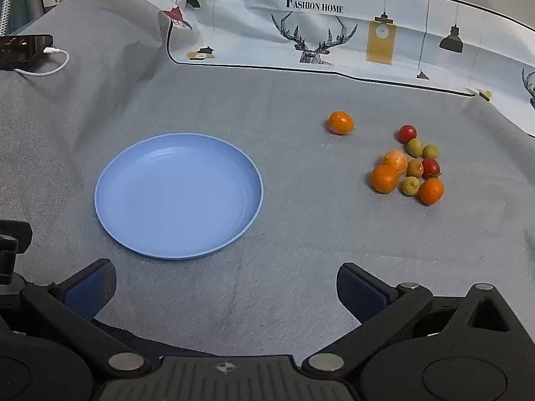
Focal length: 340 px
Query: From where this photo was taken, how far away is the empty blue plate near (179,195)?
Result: Maybe 40.9 centimeters.
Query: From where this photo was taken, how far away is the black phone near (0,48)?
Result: Maybe 36.3 centimeters.
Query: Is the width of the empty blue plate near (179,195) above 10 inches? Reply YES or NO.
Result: NO
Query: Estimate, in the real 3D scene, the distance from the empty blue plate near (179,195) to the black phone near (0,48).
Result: Somewhere around 32.5 centimeters.
